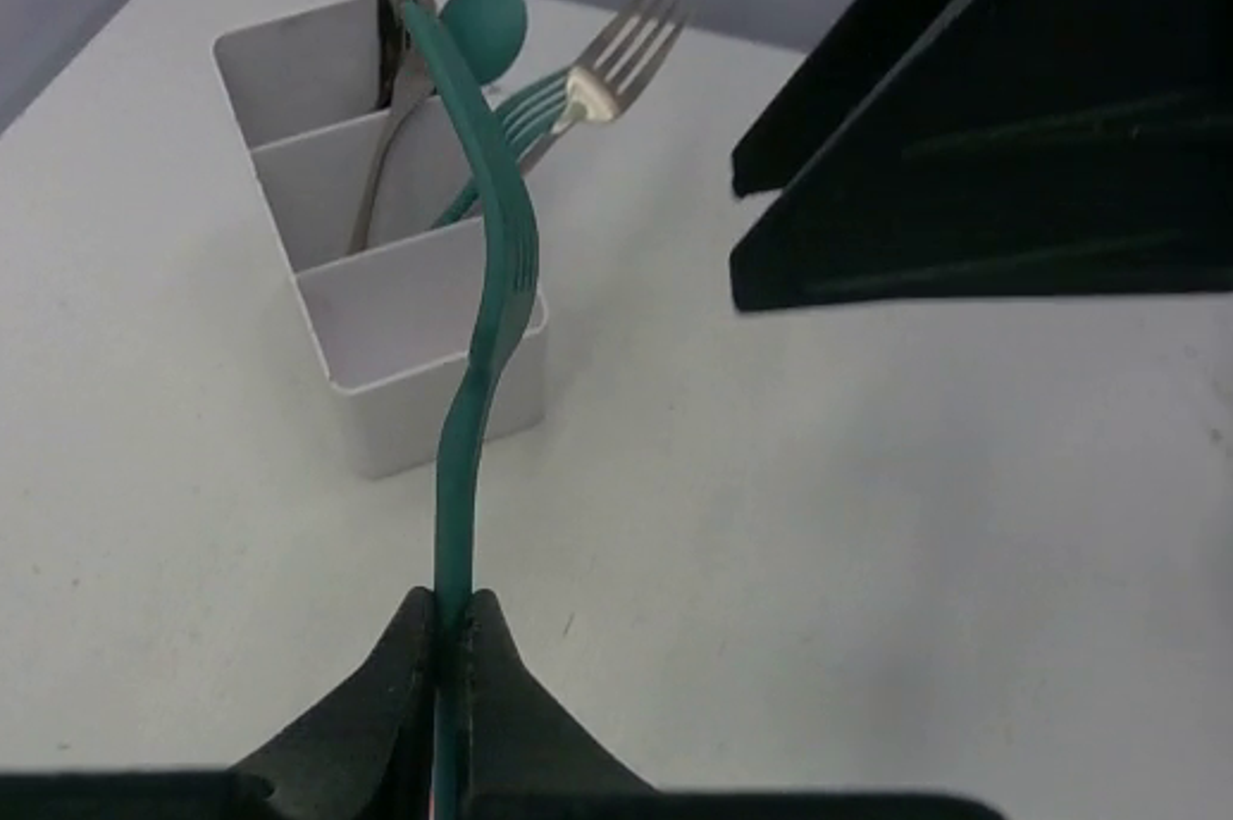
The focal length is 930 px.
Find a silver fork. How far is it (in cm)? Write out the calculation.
Pixel: (621, 60)
Edges: (575, 65), (628, 109)
Size in pixels = sqrt((628 - 575)**2 + (109 - 65)**2) = 69 px
Physical size ~ 2.6 cm
Distance = focal length * physical size / size in pixels = 930 * 2.6 / 69 = 35.0 cm
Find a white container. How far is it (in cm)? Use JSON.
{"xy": [389, 311], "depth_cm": 40.3}
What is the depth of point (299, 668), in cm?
38.6
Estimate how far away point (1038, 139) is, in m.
0.139
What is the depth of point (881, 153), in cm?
14.8
